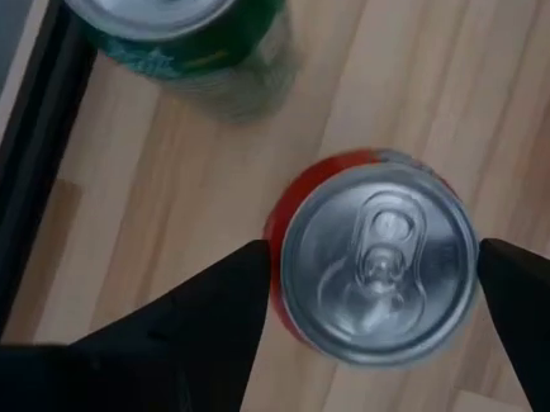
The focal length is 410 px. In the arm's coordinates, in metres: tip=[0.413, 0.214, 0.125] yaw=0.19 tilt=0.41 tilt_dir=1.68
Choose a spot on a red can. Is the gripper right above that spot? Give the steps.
Red can: pixel (377, 335)
Spot straight below the gripper: (371, 259)
Error right in the image ≈ 0.002 m
Error up in the image ≈ -0.019 m
Image right, in the arm's axes = (cos(yaw), sin(yaw)) = (cos(0.19), sin(0.19)) = (0.982, 0.189)
Image up, in the arm's axes = (-sin(yaw), cos(yaw)) = (-0.189, 0.982)
Move = error right × image right + error up × image up = 0.002 × (0.982, 0.189) + (-0.019) × (-0.189, 0.982) = (0.006, -0.018) m
New position = tip + move = (0.413, 0.214) + (0.006, -0.018) = (0.419, 0.196) m
Length of the move = √(0.006² + (-0.018)²) = 0.019 m
Lined up (within 0.02 m)? 0.019 < 0.02, so yes
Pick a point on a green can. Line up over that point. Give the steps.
Green can: pixel (179, 6)
Spot straight below the gripper: (371, 259)
Error right in the image ≈ -0.049 m
Error up in the image ≈ 0.064 m
Image right, in the arm's axes = (cos(yaw), sin(yaw)) = (cos(0.19), sin(0.19)) = (0.982, 0.189)
Image up, in the arm's axes = (-sin(yaw), cos(yaw)) = (-0.189, 0.982)
Move = error right × image right + error up × image up = -0.049 × (0.982, 0.189) + 0.064 × (-0.189, 0.982) = (-0.060, 0.054) m
New position = tip + move = (0.413, 0.214) + (-0.060, 0.054) = (0.353, 0.268) m
Length of the move = √((-0.060)² + 0.054²) = 0.081 m
Already lined up (within 0.02 m)? 0.081 ≥ 0.02, so no
